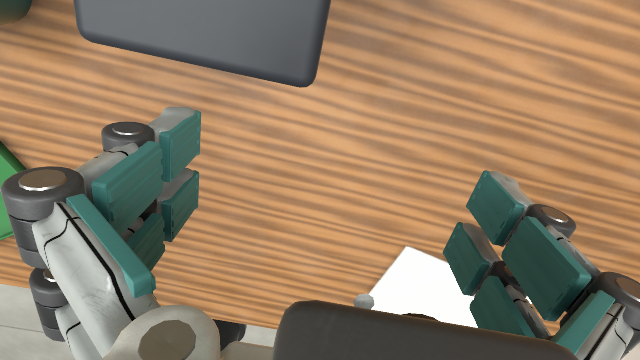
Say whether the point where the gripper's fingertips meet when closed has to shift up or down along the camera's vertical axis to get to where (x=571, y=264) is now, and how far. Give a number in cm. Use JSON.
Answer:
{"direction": "down", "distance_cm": 2.0}

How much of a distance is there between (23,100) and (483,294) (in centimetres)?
47.9

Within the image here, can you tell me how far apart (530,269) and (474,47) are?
0.28 metres

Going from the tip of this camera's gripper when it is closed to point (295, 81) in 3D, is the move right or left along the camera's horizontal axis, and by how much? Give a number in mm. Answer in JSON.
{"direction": "left", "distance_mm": 20}

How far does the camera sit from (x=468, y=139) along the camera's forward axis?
0.37m

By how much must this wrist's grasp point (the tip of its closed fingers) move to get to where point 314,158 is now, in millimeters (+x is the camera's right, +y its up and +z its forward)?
(-13, 29, 241)

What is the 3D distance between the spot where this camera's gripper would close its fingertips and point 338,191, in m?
0.26

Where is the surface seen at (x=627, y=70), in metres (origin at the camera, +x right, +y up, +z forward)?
(0.308, 0.110, 0.332)

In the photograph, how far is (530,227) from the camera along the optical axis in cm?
10.9

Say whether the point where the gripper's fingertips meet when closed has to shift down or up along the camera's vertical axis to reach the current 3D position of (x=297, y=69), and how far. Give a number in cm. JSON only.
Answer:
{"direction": "up", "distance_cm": 6.3}

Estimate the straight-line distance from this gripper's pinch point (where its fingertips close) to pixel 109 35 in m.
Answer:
0.14

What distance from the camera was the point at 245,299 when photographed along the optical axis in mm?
509

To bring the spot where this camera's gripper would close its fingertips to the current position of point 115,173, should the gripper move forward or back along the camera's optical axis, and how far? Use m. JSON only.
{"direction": "back", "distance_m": 0.065}

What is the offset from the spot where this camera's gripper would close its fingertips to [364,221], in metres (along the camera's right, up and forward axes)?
(0.052, -0.050, 0.282)

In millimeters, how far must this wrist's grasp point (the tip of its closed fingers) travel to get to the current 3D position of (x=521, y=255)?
76

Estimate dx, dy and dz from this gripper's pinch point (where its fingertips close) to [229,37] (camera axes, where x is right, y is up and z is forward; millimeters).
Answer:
(-53, 77, 22)

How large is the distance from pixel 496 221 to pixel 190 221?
398 mm

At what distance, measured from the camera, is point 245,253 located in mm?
465

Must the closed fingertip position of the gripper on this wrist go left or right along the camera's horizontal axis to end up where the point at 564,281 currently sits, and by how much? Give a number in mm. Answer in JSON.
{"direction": "right", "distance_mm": 62}

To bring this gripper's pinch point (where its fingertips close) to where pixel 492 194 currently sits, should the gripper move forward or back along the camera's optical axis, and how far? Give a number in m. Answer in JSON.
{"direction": "back", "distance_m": 0.018}
